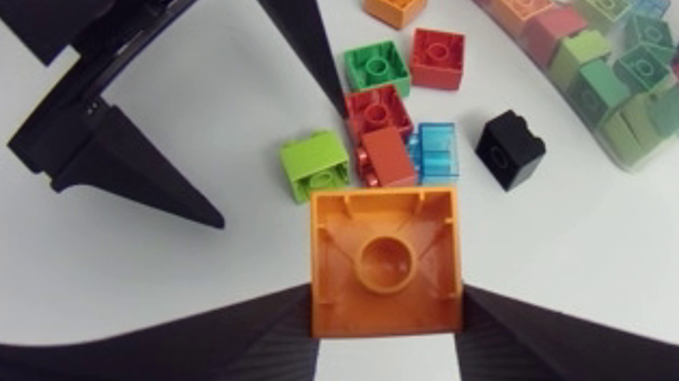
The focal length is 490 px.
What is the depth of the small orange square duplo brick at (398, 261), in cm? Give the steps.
True size ~ 3.0 cm
Edge pixels: (313, 265), (457, 259)
Apparent size = sqrt((457 - 313)**2 + (265 - 259)**2) = 144 px
Distance = focal length * true size / apparent size = 490 * 3.0 / 144 = 10.2 cm
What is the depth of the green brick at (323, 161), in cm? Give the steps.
True size ~ 3.1 cm
Edge pixels: (288, 175), (346, 153)
Apparent size = sqrt((346 - 288)**2 + (175 - 153)**2) = 62 px
Distance = focal length * true size / apparent size = 490 * 3.1 / 62 = 24.5 cm
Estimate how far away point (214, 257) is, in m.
0.25
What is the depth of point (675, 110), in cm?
22.1
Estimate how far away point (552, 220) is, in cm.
26.8
